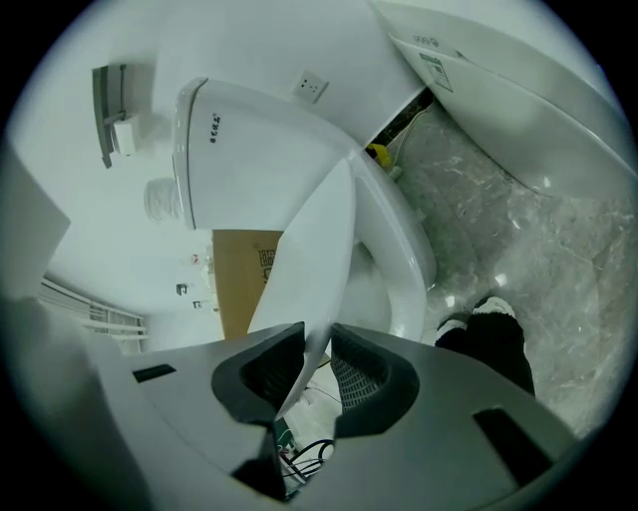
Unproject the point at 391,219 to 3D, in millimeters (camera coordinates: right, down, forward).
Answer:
(117, -53, 228)

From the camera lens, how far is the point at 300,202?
39.3 centimetres

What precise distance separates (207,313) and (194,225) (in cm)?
344.3

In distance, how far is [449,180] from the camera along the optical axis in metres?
0.419

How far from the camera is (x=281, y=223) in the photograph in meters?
0.468

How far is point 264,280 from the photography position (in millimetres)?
602

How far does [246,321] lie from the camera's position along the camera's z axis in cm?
49.4

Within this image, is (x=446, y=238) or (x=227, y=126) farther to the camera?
(x=446, y=238)

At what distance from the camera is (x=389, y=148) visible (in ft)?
1.914

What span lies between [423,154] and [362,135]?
0.264m

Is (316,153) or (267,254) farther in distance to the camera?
(267,254)

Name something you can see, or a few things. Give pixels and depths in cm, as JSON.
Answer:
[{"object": "bowl", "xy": [405, 250], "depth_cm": 21.4}]

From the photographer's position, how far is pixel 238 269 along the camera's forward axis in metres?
0.562

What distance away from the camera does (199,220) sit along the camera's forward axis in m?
0.328

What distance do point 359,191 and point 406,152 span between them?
52.6 centimetres

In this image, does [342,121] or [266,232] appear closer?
[342,121]

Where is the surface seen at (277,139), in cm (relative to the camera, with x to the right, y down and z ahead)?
(-7.1, -19.3, 21.9)

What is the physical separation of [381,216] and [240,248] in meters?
0.575
